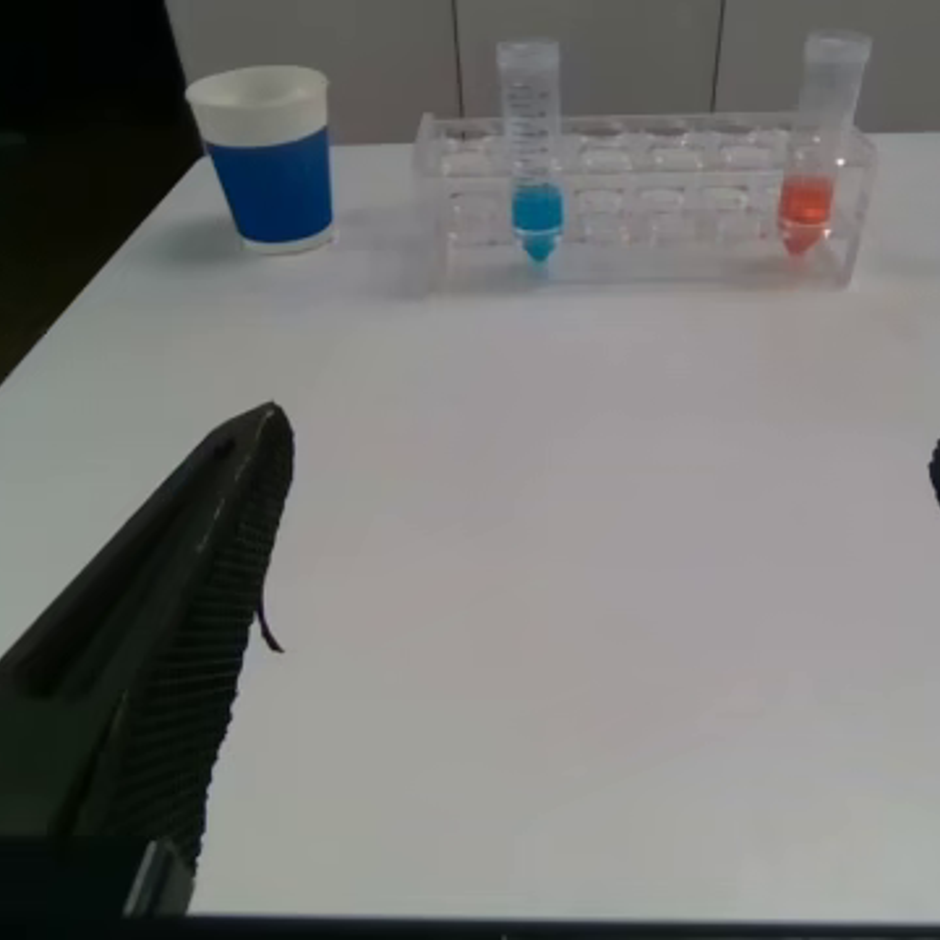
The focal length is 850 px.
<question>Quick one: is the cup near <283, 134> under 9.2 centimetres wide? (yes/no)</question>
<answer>yes</answer>
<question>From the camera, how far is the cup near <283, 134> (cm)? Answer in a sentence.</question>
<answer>Measured from the camera, the cup near <283, 134> is 46 centimetres away.</answer>
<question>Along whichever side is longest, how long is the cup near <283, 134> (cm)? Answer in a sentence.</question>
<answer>The length of the cup near <283, 134> is about 11 centimetres.</answer>
